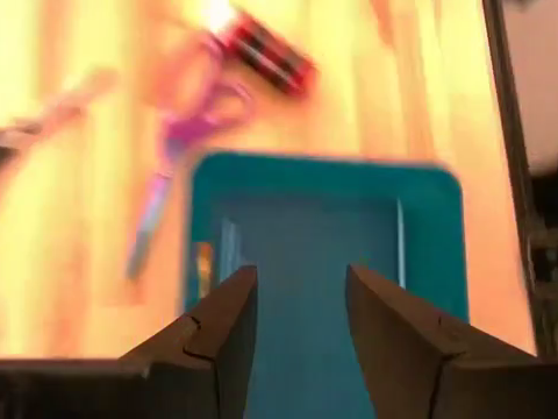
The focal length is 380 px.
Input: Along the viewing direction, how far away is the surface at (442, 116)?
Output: 0.342 meters
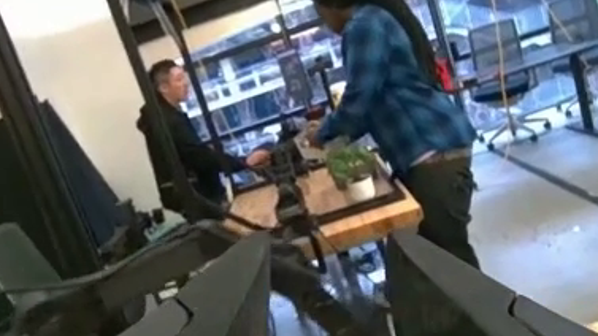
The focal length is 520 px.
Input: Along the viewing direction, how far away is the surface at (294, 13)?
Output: 5.072 meters
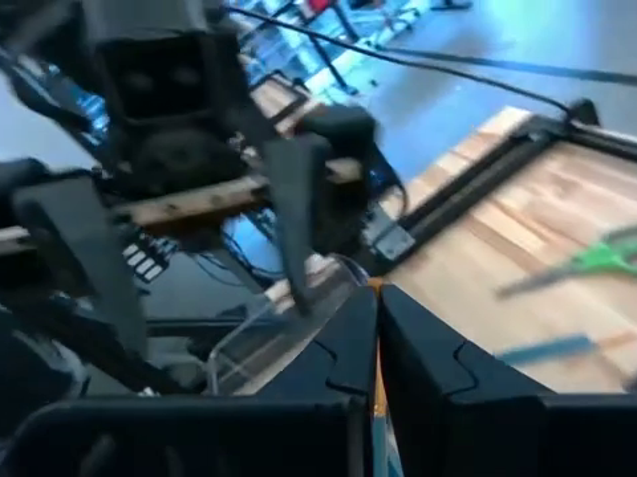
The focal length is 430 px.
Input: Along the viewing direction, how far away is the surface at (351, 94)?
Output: 4.123 meters
